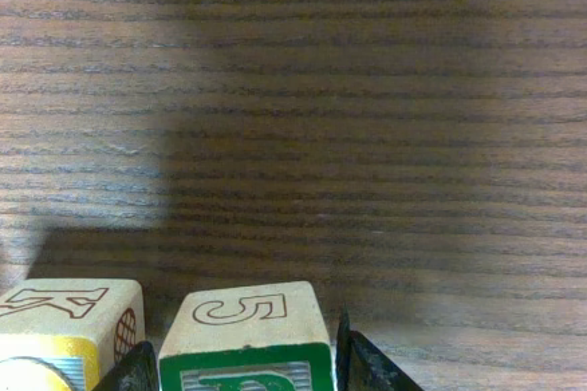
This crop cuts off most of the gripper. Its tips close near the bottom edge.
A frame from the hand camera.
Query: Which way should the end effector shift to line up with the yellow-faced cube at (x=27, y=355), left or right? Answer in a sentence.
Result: Aligning the TCP with the yellow-faced cube at (x=27, y=355) requires a shift to the left.
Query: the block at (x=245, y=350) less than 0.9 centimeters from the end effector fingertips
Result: nope
